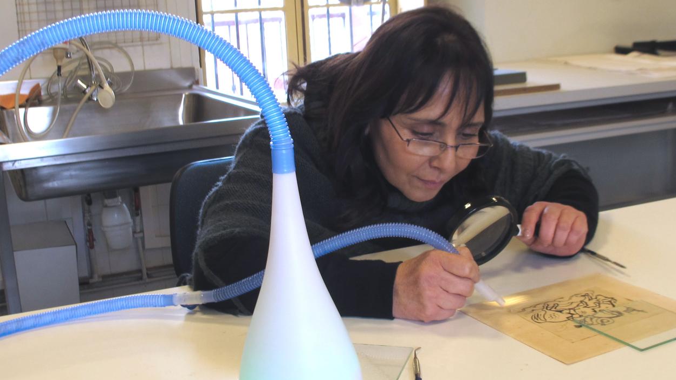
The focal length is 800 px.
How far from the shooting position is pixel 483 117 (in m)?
1.28

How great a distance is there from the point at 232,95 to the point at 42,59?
71cm

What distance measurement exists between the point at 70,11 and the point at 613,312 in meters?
2.35

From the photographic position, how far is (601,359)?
81 cm

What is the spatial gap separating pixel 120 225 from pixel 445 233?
1.69 m

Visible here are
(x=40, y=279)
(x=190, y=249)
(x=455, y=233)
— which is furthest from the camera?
(x=40, y=279)

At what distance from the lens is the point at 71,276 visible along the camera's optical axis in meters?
2.23

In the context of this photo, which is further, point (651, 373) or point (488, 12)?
point (488, 12)

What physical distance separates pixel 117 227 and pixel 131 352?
1.86 m

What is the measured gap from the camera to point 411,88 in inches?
47.2

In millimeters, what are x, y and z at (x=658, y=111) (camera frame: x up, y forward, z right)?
(271, 2689, 1098)

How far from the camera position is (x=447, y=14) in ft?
4.14

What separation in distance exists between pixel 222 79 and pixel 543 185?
1987 millimetres

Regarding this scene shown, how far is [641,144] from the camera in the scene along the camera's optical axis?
3600mm

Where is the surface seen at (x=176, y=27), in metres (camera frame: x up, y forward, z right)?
(0.12, 0.59, -0.12)

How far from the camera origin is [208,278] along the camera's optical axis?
1.02 metres

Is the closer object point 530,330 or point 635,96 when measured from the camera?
point 530,330

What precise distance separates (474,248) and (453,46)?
0.33 metres

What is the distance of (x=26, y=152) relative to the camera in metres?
1.92

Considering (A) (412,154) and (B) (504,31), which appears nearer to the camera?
(A) (412,154)

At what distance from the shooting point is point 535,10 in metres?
3.36

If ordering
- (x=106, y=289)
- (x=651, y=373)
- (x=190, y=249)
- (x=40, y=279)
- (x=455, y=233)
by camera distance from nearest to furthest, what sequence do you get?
1. (x=651, y=373)
2. (x=455, y=233)
3. (x=190, y=249)
4. (x=40, y=279)
5. (x=106, y=289)

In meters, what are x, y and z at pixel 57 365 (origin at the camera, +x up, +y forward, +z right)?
(-0.19, 0.88, -0.30)
